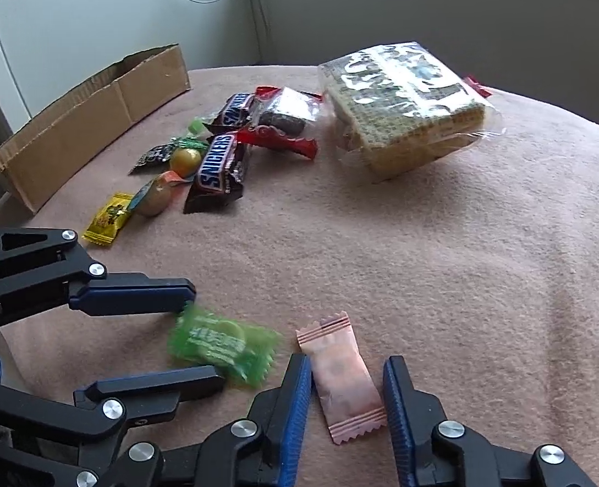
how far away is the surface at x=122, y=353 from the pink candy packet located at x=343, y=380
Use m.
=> They're about 0.108 m apart.
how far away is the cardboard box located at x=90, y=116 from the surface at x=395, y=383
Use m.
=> They're about 0.360 m apart.
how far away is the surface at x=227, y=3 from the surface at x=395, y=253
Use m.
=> They're about 0.815 m apart.
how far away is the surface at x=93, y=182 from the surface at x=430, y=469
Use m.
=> They're about 0.324 m apart.
